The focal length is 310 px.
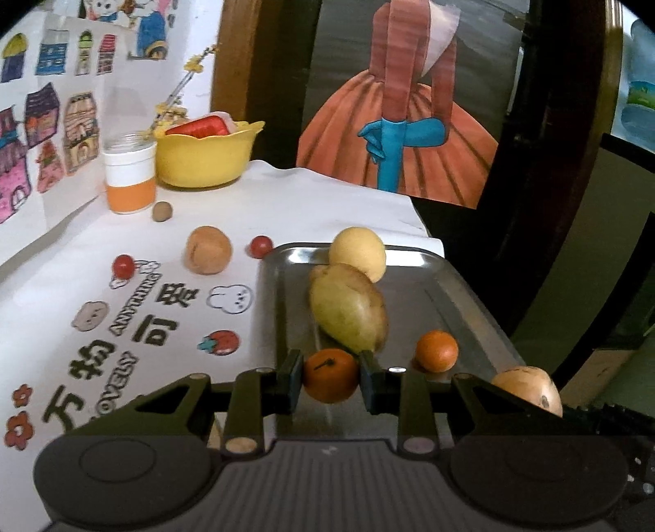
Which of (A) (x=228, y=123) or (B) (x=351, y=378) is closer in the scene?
(B) (x=351, y=378)

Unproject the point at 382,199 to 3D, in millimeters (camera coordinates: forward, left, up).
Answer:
(538, -97, 156)

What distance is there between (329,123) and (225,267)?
636 mm

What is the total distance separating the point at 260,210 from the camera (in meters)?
0.41

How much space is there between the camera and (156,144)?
13.97 inches

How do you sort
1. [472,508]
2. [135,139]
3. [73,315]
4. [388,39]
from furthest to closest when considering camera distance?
[388,39] → [135,139] → [73,315] → [472,508]

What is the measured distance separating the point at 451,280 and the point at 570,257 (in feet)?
1.89

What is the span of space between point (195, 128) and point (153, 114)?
122 millimetres

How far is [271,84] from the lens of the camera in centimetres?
66.7

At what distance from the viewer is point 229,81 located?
488 millimetres

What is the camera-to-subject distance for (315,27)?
57.6 cm

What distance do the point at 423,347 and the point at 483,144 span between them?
2.749ft

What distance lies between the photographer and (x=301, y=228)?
388 millimetres

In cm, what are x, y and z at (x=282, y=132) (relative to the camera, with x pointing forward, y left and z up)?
(75.6, 13.1, 41.7)

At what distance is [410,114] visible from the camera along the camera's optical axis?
729mm

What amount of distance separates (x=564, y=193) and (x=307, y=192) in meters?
0.70

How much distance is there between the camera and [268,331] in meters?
0.22

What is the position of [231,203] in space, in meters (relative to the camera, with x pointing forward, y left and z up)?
(0.423, 0.147, 0.119)

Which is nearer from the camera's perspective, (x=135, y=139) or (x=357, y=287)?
(x=357, y=287)

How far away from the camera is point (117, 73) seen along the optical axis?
275mm

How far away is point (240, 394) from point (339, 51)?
83.5 cm

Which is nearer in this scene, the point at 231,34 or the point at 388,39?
the point at 231,34

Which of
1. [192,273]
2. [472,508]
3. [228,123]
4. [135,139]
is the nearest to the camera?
[472,508]
